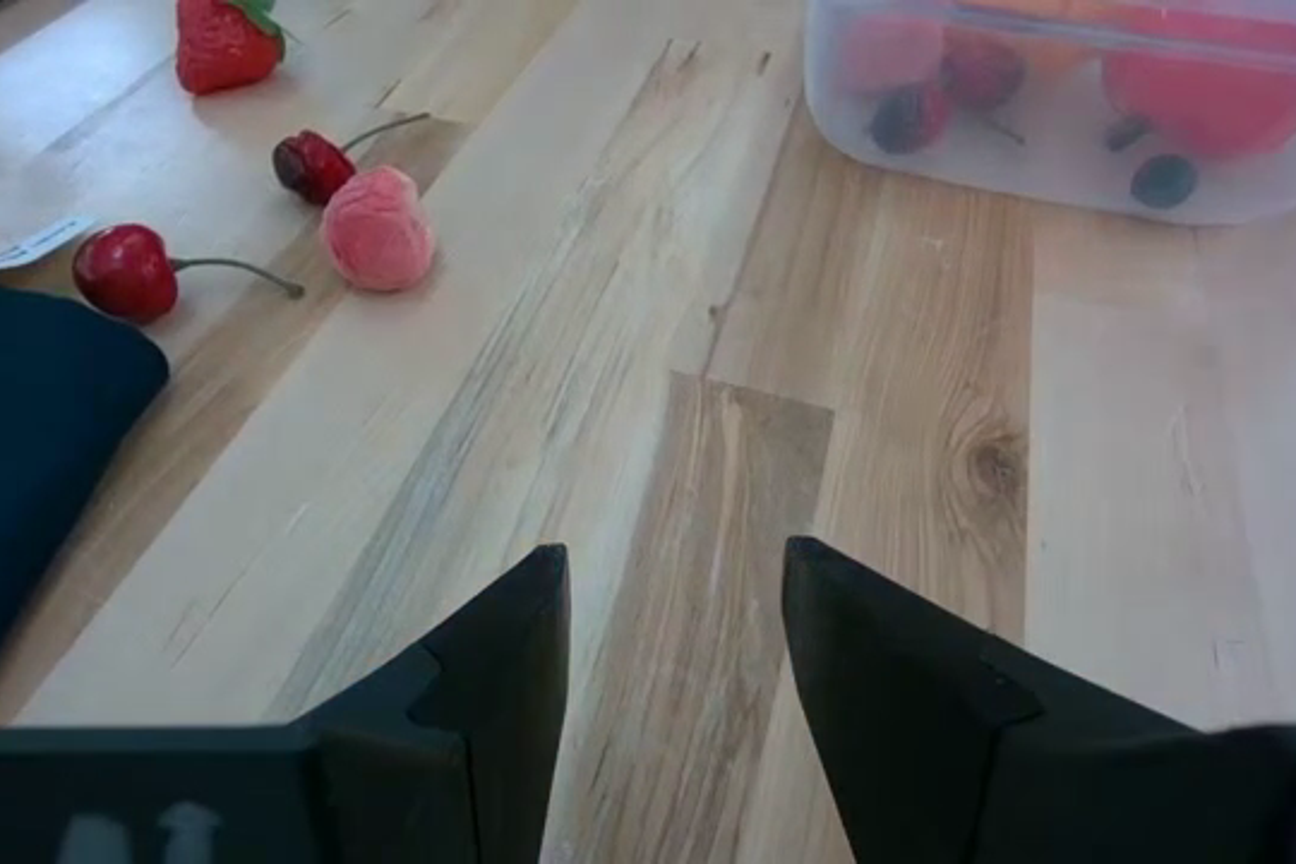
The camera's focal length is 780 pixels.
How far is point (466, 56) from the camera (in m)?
0.289
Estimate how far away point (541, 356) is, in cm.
19.5
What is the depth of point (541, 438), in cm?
18.0
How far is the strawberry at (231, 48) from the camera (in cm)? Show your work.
Real span ≈ 3.5 cm
Edge pixels: (176, 48), (284, 48)
Span in the image = 284 − 176 = 108 px
Depth = focal length × real span ÷ span in the image = 780 × 3.5 ÷ 108 = 25.3 cm
